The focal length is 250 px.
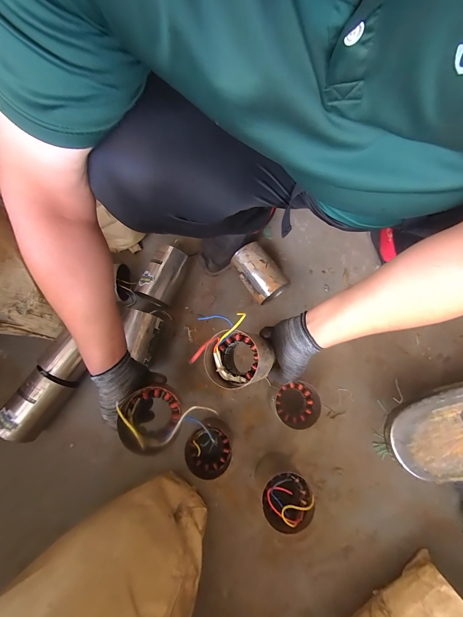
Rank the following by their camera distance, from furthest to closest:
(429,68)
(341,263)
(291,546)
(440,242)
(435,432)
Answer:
(341,263) > (291,546) > (435,432) > (440,242) > (429,68)

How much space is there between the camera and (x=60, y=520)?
52.6cm

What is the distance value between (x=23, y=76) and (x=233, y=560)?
77.6cm

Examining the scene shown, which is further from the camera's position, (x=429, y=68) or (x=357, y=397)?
(x=357, y=397)

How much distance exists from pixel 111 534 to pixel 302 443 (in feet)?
1.298

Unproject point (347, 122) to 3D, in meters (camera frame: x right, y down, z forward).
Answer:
(0.102, -0.164, 0.220)

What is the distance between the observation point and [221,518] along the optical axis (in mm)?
530

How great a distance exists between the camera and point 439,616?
422mm

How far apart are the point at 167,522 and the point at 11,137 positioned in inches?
22.29

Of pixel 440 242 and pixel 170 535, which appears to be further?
pixel 170 535

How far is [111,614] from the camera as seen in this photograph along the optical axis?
276 millimetres

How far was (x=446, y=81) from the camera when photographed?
162 mm

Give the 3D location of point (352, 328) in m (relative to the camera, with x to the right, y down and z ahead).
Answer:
(0.175, 0.029, 0.362)

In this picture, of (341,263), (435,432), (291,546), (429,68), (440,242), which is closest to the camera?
(429,68)

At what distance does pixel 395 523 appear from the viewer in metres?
0.532

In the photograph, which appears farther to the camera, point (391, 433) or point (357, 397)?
point (357, 397)

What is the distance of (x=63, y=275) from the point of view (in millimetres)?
315

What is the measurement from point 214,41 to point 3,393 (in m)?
0.818

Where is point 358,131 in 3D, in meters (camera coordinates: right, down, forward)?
(0.114, -0.159, 0.225)

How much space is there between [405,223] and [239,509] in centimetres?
62.2

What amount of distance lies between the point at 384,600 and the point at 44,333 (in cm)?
84.7

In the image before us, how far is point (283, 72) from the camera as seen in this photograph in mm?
176

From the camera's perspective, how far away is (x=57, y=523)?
20.63 inches
